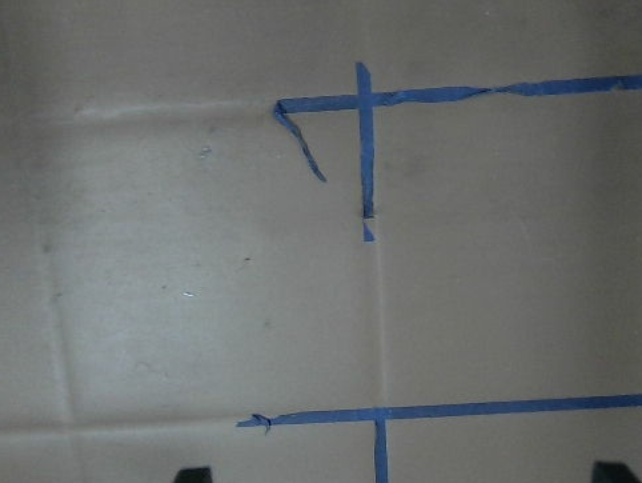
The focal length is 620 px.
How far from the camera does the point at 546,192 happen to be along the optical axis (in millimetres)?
446

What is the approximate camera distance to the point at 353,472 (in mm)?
497

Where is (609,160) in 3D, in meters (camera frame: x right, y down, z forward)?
(0.208, -0.058, 0.439)

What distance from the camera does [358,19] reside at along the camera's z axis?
434mm

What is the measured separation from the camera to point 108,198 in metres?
0.469

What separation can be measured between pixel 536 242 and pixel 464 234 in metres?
0.054

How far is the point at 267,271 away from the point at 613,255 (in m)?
0.260

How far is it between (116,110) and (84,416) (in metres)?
0.243

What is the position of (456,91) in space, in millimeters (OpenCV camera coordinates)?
(96, -107, 438)

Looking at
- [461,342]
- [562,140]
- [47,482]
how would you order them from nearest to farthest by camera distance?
[562,140]
[461,342]
[47,482]

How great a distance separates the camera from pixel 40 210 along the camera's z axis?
0.474 m

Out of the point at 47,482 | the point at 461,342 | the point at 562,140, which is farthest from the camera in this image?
the point at 47,482

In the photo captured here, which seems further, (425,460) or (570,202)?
(425,460)

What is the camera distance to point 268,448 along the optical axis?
498 mm

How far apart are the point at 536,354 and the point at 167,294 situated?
287 mm

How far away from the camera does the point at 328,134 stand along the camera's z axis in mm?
450

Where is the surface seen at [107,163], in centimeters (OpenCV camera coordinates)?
(-15.6, -5.7, 46.4)

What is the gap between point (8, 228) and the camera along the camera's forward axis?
478 mm

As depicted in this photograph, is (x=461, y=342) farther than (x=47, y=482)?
No

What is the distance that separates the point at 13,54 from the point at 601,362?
490 mm

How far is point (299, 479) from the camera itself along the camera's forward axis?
501mm

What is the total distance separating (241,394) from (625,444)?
30.7 cm
